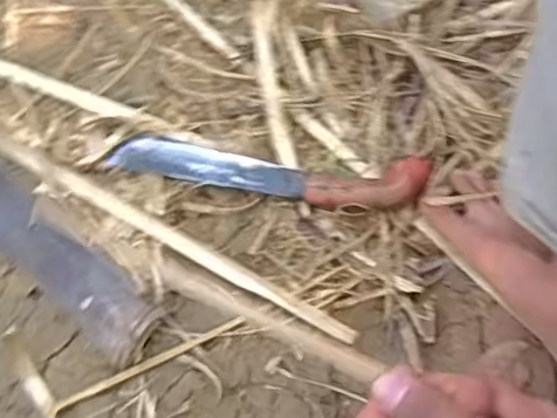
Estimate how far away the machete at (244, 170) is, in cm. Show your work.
Endpoints: (100, 159), (425, 188)
True size ≈ 35.7 cm
Apparent size = sqrt((425 - 100)^2 + (188 - 159)^2) = 326 px
Focal length ≈ 660 px
Depth = focal length * true size / apparent size = 660 * 35.7 / 326 = 72.3 cm
